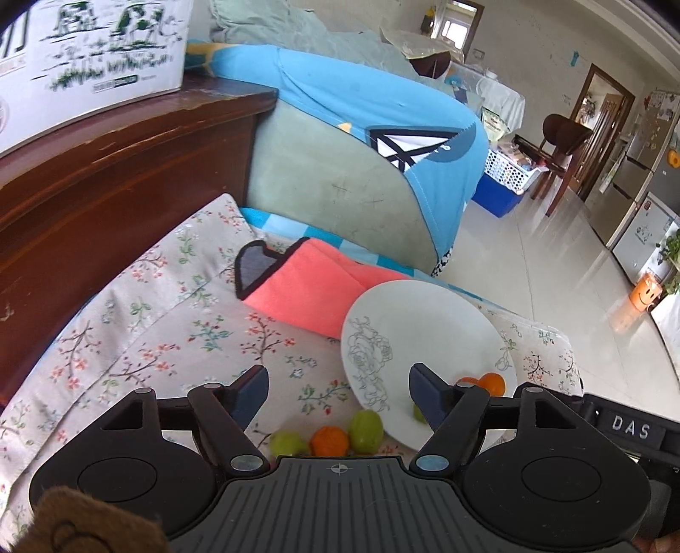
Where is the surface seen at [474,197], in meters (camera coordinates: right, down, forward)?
(0.782, -0.563, 1.677)

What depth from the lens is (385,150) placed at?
368mm

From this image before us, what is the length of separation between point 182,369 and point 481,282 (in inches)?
42.49

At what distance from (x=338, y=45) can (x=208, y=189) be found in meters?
0.887

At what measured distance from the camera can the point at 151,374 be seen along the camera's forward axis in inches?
9.14

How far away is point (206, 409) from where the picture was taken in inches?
3.23

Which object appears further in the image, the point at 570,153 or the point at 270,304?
the point at 570,153

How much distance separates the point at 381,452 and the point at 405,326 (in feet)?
0.465

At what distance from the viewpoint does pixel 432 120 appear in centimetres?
33.0

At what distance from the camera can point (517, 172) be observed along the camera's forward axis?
140.8 centimetres

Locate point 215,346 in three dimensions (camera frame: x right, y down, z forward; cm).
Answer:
(-11.4, 4.7, 27.2)

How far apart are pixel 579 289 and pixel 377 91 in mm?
1625

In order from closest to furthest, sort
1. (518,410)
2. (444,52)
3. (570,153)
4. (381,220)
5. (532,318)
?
(518,410) < (381,220) < (532,318) < (444,52) < (570,153)

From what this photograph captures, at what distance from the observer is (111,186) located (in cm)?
21.0

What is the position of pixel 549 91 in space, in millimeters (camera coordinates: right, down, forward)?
(2853, -2771, 2962)

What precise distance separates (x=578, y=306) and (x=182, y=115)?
164.7 cm

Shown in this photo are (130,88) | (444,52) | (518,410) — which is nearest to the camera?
(518,410)

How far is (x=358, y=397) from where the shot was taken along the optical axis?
0.253 m

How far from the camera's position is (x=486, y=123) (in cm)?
141.2

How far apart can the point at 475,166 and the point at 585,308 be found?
1.399 m

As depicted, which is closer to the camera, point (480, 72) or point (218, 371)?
point (218, 371)

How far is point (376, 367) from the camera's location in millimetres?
289
